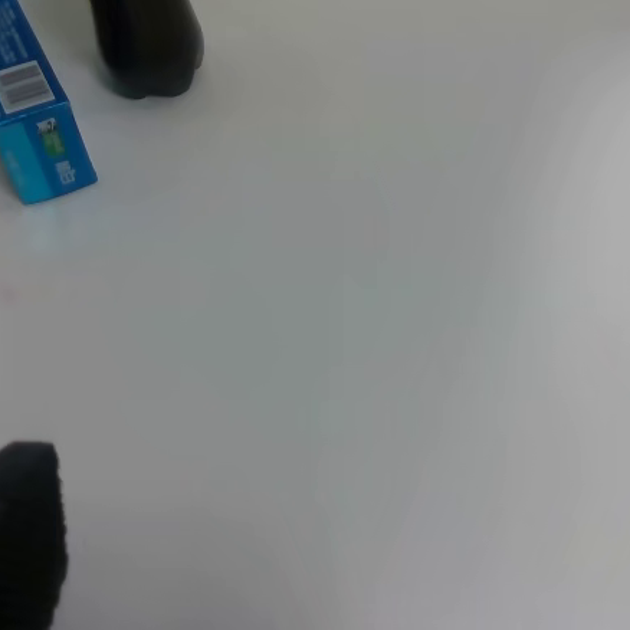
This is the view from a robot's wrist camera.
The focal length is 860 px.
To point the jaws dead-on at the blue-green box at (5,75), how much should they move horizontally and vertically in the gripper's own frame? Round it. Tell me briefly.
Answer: Approximately 19 cm left and 0 cm up.
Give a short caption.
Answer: Blue box near a pale surface's edge
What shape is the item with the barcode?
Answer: A rectangular box
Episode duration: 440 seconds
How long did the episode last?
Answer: The episode lasted 440 seconds.
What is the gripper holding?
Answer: Nothing visible
